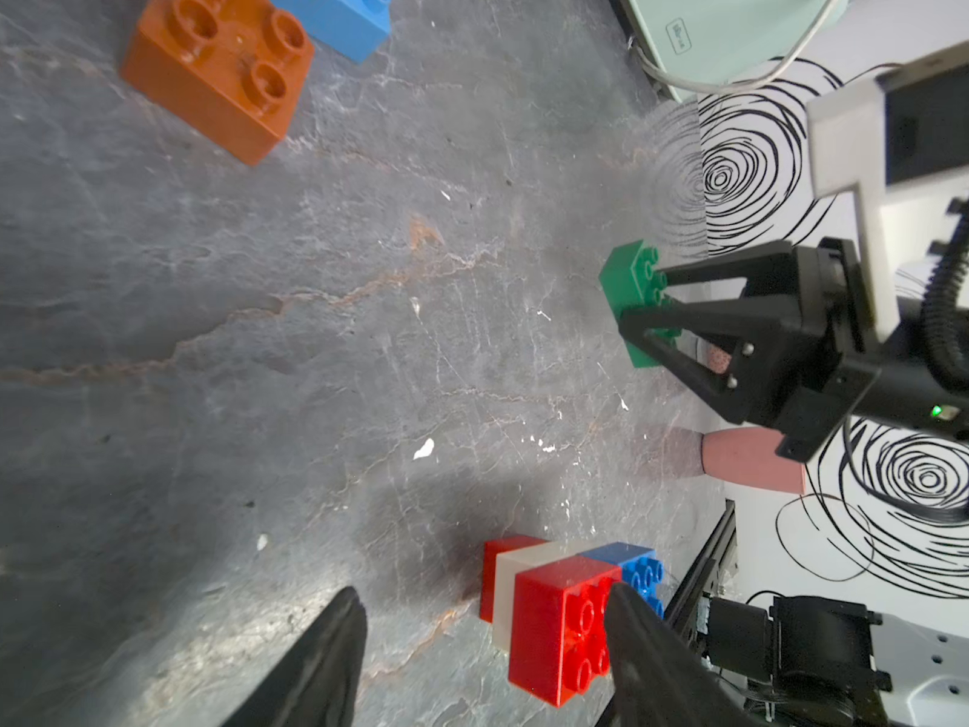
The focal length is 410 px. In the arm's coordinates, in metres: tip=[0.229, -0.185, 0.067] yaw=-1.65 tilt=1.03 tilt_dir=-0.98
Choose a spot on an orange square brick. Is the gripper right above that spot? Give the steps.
Orange square brick: pixel (218, 59)
Going straight down, the gripper lands at: (338, 546)
Error right in the picture ≈ -0.046 m
Error up in the picture ≈ 0.118 m
Picture right, in the arm's axes = (cos(yaw), sin(yaw)) = (cos(-1.65), sin(-1.65)) = (-0.079, -0.997)
Picture up, in the arm's axes = (-sin(yaw), cos(yaw)) = (0.997, -0.079)
Move = error right × picture right + error up × picture up = -0.046 × (-0.079, -0.997) + 0.118 × (0.997, -0.079) = (0.121, 0.037) m
New position = tip + move = (0.229, -0.185) + (0.121, 0.037) = (0.350, -0.148) m
Length of the move = √(0.121² + 0.037²) = 0.127 m
Lined up (within 0.02 m)? 0.127 ≥ 0.02, so no
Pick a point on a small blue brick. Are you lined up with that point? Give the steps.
Small blue brick: pixel (344, 23)
Going straight down, the gripper lands at: (338, 546)
Error right in the picture ≈ -0.010 m
Error up in the picture ≈ 0.158 m
Picture right, in the arm's axes = (cos(yaw), sin(yaw)) = (cos(-1.65), sin(-1.65)) = (-0.079, -0.997)
Picture up, in the arm's axes = (-sin(yaw), cos(yaw)) = (0.997, -0.079)
Move = error right × picture right + error up × picture up = -0.010 × (-0.079, -0.997) + 0.158 × (0.997, -0.079) = (0.158, -0.003) m
New position = tip + move = (0.229, -0.185) + (0.158, -0.003) = (0.387, -0.188) m
Length of the move = √(0.158² + (-0.003)²) = 0.158 m
Lined up (within 0.02 m)? 0.158 ≥ 0.02, so no
